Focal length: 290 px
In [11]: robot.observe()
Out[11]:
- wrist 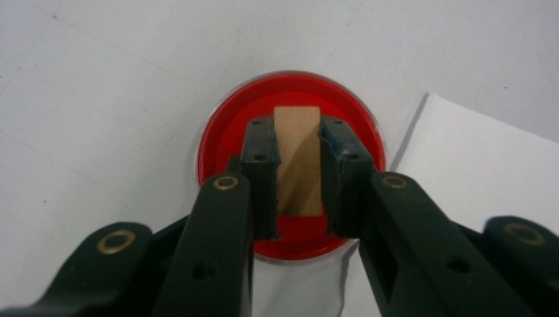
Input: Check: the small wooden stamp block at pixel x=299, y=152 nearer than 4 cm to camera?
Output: no
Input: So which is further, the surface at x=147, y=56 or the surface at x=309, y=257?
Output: surface at x=147, y=56
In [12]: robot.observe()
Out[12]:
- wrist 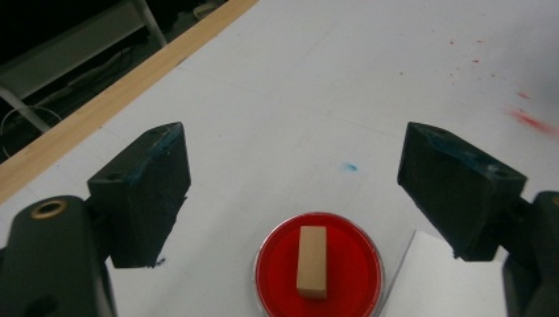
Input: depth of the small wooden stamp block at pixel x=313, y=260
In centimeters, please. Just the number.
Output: 15.4
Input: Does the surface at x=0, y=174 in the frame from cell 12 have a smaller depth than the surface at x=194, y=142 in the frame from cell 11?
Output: no
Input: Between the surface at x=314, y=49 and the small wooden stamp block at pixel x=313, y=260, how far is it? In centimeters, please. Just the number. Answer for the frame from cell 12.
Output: 26.7
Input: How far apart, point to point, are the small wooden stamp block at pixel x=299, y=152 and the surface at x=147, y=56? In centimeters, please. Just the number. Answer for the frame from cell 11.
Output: 9.1
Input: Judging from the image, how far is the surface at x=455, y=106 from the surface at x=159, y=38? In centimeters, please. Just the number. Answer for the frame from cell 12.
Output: 171.6
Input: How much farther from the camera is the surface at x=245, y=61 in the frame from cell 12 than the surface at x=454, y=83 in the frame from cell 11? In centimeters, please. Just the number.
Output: 21.8
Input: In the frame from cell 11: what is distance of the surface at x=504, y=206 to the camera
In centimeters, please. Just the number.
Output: 12.7
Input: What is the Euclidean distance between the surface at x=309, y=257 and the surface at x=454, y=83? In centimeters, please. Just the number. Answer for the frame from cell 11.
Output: 10.5
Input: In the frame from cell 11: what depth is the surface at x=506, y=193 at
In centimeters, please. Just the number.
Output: 12.7
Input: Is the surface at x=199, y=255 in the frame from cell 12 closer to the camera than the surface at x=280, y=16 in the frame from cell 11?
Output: no
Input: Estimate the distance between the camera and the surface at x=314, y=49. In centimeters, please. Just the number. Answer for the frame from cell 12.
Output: 34.4
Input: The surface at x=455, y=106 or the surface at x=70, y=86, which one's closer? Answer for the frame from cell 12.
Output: surface at x=455, y=106
